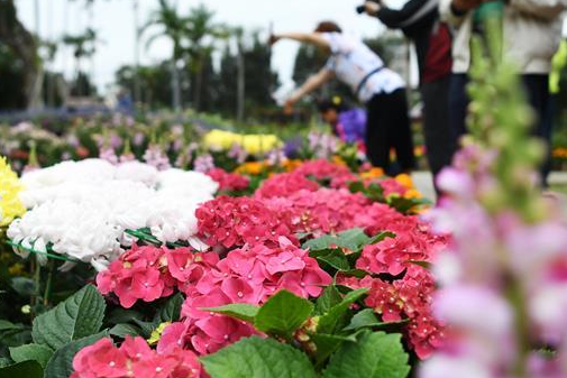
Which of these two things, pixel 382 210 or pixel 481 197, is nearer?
pixel 481 197

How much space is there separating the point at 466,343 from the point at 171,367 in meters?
0.76

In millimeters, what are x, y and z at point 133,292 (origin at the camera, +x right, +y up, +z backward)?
(-307, -210, -1567)

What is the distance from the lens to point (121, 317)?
5.41ft

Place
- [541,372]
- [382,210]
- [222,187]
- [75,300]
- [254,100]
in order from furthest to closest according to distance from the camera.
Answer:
[254,100], [222,187], [382,210], [75,300], [541,372]

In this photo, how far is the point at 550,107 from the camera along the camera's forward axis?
4496 mm

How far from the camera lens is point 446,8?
3.90m

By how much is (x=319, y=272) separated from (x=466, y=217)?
3.47ft

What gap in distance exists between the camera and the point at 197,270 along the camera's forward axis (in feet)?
5.25

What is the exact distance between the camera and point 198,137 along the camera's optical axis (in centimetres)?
745

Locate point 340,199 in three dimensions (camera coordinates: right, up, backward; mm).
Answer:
(193, -33, -2520)

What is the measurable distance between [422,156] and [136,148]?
10.5 metres

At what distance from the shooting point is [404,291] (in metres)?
1.33

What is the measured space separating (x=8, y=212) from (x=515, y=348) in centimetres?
199

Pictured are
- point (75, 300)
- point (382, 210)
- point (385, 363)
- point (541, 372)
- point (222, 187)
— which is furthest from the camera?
point (222, 187)

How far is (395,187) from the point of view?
342 centimetres

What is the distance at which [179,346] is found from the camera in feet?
4.11

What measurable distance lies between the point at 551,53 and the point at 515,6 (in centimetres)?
36

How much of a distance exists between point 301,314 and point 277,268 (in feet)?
0.73

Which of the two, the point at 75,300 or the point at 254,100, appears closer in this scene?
the point at 75,300

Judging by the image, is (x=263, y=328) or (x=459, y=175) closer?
(x=459, y=175)

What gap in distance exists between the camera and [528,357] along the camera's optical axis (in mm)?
439

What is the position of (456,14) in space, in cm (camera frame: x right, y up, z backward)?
(90, 91, -381)
